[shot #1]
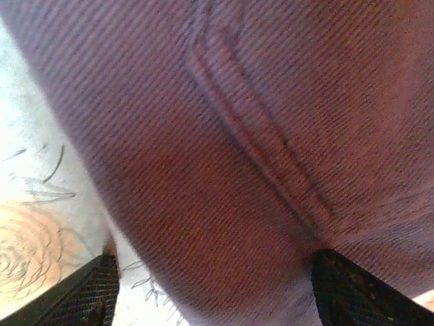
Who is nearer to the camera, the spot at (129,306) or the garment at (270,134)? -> The garment at (270,134).
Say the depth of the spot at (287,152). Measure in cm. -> 7.5 centimetres.
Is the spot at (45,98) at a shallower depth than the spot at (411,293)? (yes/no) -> Yes.
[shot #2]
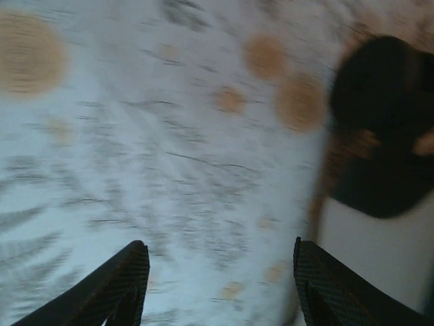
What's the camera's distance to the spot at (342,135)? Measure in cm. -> 20.0 centimetres.
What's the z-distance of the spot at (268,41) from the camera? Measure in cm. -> 17.5 centimetres.
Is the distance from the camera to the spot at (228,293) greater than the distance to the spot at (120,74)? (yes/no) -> Yes.
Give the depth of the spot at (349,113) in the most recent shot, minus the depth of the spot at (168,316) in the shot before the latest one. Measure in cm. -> 6.7 centimetres.
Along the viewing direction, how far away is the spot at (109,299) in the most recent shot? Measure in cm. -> 6.5 centimetres.
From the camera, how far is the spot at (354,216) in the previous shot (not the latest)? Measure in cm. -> 8.5 centimetres.
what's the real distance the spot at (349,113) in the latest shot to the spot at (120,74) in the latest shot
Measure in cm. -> 14.9 centimetres.
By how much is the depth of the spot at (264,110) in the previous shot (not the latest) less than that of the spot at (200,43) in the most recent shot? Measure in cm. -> 9.4 centimetres.
